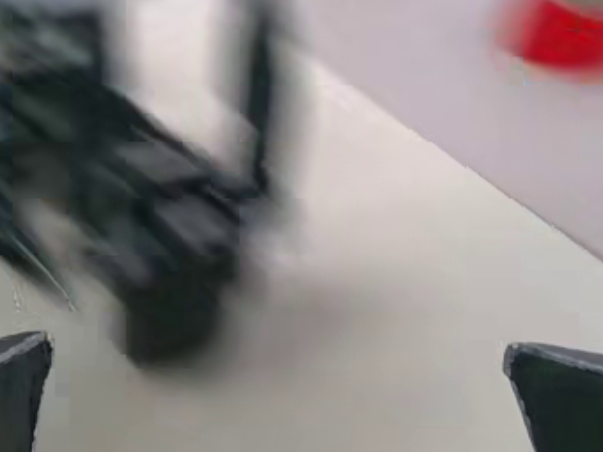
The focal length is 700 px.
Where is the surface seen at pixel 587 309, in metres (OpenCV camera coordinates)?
(0.127, 0.038, 0.318)

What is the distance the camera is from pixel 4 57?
0.866 feet

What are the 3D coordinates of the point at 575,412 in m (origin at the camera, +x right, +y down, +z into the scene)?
(0.035, 0.024, 0.089)

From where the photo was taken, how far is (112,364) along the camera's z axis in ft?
0.813

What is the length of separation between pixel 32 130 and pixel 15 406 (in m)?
0.201

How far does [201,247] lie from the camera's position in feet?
0.747

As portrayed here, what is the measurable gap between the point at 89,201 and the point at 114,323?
0.051m

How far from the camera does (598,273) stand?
1.121 feet

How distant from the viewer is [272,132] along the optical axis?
9.21 inches

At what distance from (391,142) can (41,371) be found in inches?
13.48

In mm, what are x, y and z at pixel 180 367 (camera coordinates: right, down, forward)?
(-45, 53, 253)

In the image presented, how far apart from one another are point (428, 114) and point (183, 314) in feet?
0.879

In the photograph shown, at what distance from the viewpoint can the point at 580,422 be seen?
0.288ft

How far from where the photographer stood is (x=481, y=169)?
1.346 feet

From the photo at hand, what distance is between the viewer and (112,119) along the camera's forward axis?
25.5 cm

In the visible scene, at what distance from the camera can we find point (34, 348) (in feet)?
0.303

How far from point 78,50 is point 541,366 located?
0.220m
